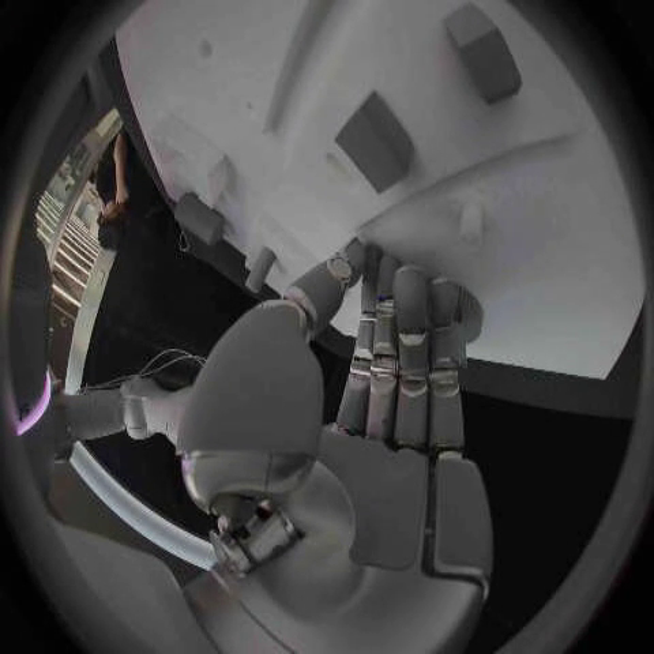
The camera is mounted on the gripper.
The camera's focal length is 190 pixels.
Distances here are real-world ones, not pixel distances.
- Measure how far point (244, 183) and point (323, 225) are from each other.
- 7.0 centimetres
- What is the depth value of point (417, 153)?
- 4.9 centimetres
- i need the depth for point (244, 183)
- 11.8 centimetres
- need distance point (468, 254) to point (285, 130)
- 10.5 centimetres
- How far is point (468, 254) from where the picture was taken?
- 7.7 centimetres
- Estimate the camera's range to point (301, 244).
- 15.4 centimetres
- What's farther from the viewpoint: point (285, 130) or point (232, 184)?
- Point (232, 184)
